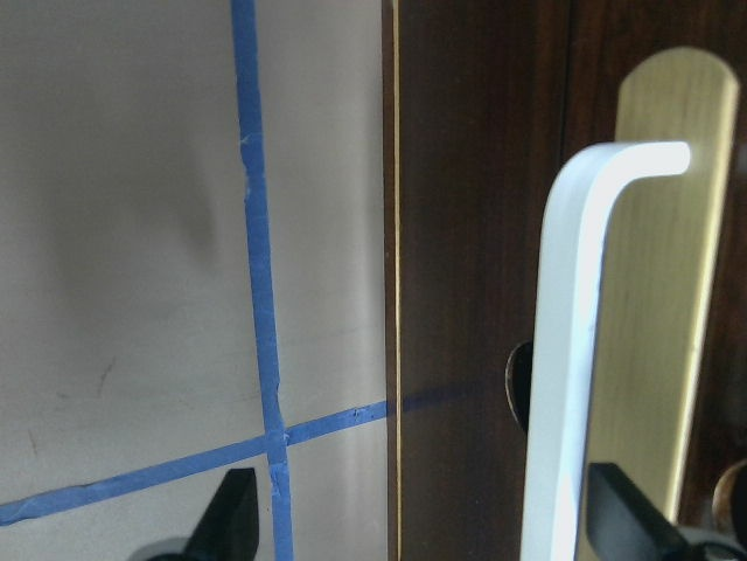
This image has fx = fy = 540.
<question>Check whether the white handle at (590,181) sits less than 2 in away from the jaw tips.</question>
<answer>no</answer>
